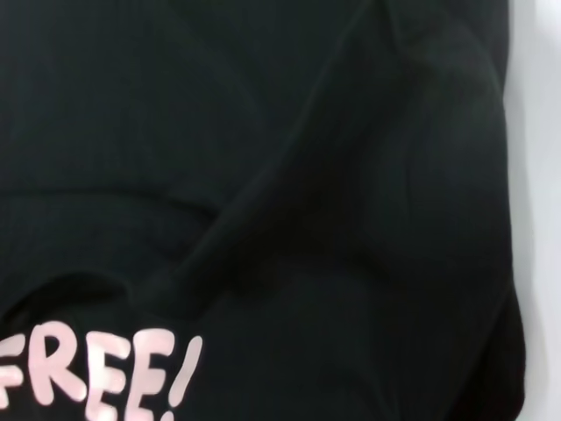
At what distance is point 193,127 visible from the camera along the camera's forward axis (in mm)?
320
